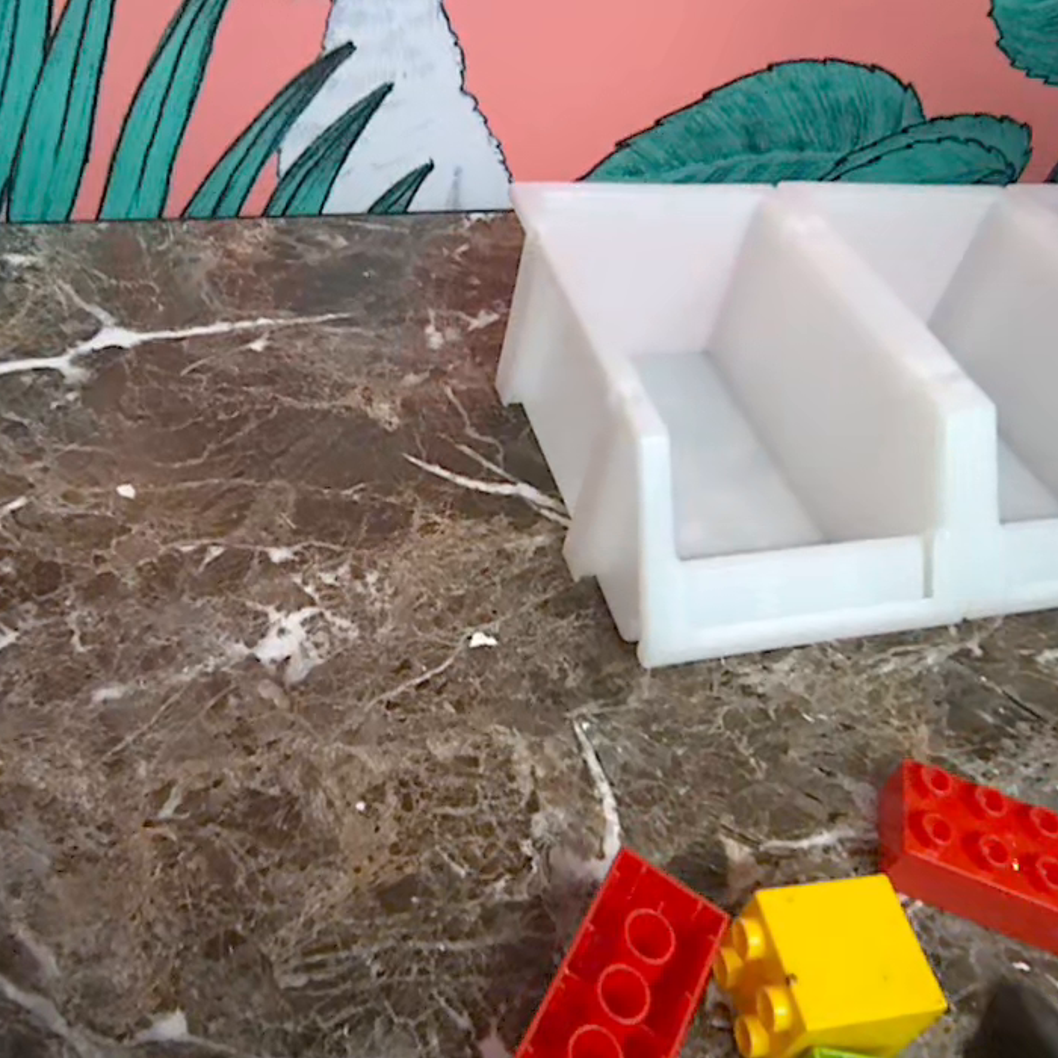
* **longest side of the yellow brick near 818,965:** 49 millimetres.
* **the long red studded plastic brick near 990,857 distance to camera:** 295 millimetres.
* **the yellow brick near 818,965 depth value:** 251 millimetres.
